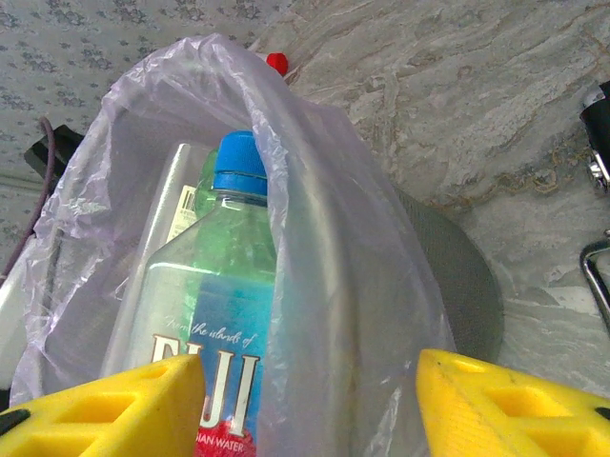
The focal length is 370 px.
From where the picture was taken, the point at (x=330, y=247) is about 102 millimeters away.
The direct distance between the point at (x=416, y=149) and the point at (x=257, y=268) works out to 319 millimeters.
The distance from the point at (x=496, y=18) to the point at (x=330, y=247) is 378 millimeters.
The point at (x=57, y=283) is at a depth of 225 millimeters.
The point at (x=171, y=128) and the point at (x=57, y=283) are 118 millimeters apart.
